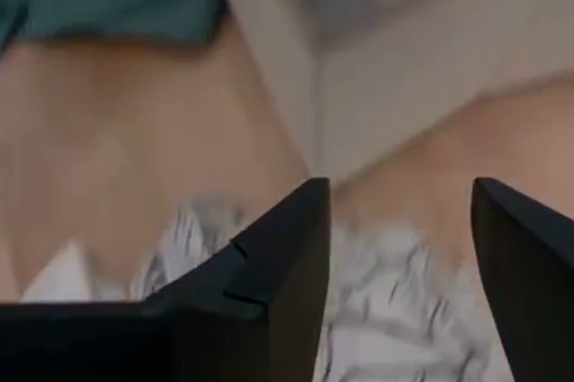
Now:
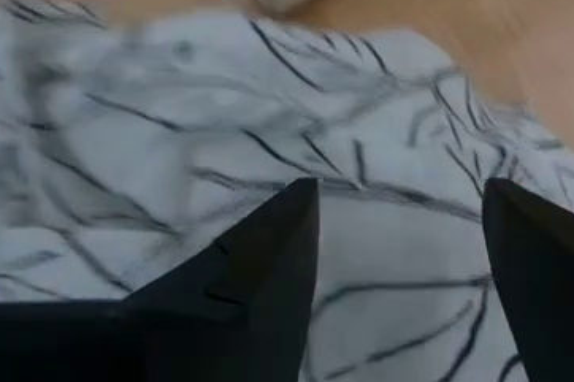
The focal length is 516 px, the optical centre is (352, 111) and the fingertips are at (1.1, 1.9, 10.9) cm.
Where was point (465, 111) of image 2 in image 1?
[422, 280]
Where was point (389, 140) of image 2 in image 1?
[381, 296]
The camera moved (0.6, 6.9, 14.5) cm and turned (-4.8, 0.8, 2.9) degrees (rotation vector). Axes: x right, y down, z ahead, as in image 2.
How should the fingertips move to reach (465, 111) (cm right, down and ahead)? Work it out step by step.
In image 1: (422, 280)
Lens distortion: small
Corrected for the turn = (422, 280) rotated by (4.8, -0.8, -2.9) degrees = (420, 230)
Shift in y = 230 - 111 = 119 px
Pixels from centre = 230 - 111 = 119 px
Depth = (focal length × move down - pixels from centre × move ahead) / shift = (516 × 6.9 - 119 × 14.5) / 119 = (3560.4 - 1725.5) / 119 = 1834.9 / 119 = 15.4 cm
Right of the camera = (x - centre x) × depth / focal length = (465 - 352) × 15.4 / 516 = 3.4 cm
Down from the camera = (y - centre y) × depth / focal length = (111 - 111) × 15.4 / 516 = 0.0 cm
Offset = (right, down, depth) - fingertips = (3.4, 0.0, 15.4) - (1.1, 1.9, 10.9) = (2.3, -1.9, 4.5) cm
Is that point where the fingertips would close? no
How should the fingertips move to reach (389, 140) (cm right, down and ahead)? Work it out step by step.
In image 1: (381, 296)
Lens distortion: small
Corrected for the turn = (381, 296) rotated by (4.8, -0.8, -2.9) degrees = (381, 247)
Shift in y = 247 - 140 = 107 px
Pixels from centre = 247 - 111 = 136 px
Depth = (focal length × move down - pixels from centre × move ahead) / shift = (516 × 6.9 - 136 × 14.5) / 107 = (3560.4 - 1972) / 107 = 1588.4 / 107 = 14.8 cm
Right of the camera = (x - centre x) × depth / focal length = (389 - 352) × 14.8 / 516 = 1.1 cm
Down from the camera = (y - centre y) × depth / focal length = (140 - 111) × 14.8 / 516 = 0.8 cm
Offset = (right, down, depth) - fingertips = (1.1, 0.8, 14.8) - (1.1, 1.9, 10.9) = (0.0, -1.1, 3.9) cm
Is that point where the fingertips would close? no
